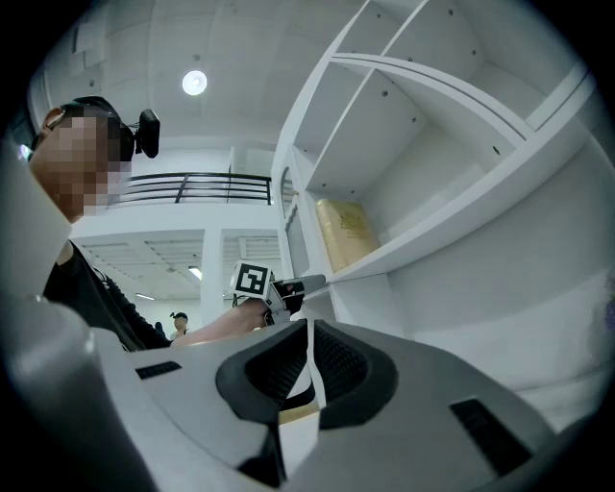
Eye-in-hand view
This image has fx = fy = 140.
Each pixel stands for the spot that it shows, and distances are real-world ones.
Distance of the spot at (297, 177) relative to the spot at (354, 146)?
roughly 237 millimetres

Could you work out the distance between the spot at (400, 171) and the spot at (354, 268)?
roughly 376 millimetres

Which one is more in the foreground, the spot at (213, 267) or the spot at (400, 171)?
the spot at (400, 171)

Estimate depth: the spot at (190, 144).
roughly 2530 millimetres

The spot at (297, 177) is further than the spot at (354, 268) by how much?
roughly 239 millimetres

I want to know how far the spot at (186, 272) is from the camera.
roughly 3114 millimetres

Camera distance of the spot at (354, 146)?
roughly 352 millimetres

